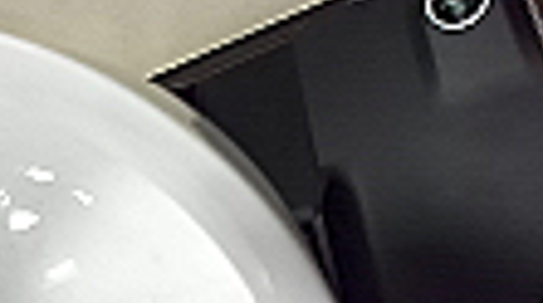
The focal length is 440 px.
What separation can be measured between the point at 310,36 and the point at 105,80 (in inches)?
17.46

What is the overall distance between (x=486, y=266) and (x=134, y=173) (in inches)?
14.16

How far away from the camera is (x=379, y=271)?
1.454 ft

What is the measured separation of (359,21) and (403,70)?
2.99 inches

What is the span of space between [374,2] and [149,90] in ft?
1.41

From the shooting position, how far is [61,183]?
146 millimetres

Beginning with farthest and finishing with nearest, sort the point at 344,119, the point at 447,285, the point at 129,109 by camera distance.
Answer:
the point at 344,119, the point at 447,285, the point at 129,109

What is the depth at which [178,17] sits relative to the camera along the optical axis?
91.8 cm

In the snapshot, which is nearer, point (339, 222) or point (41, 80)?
point (41, 80)

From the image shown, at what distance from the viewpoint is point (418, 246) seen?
1.424 ft

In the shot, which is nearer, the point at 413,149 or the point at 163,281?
the point at 163,281

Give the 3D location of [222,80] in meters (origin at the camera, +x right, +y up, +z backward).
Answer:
(-0.072, 0.103, -0.638)

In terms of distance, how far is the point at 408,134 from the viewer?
0.46 m

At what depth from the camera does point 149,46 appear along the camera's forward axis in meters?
0.95

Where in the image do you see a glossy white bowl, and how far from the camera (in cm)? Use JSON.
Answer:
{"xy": [12, 227], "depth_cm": 15.2}

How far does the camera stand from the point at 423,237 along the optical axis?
1.425ft

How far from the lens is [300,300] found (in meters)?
0.11

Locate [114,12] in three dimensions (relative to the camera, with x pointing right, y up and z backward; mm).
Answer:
(-376, 336, -1023)
